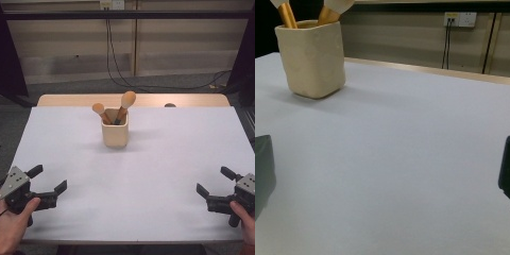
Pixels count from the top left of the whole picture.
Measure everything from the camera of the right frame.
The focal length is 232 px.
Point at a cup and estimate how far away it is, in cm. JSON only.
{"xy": [311, 59], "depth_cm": 33.3}
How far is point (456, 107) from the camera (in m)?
0.322
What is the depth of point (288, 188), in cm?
21.1
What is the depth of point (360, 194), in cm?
20.0
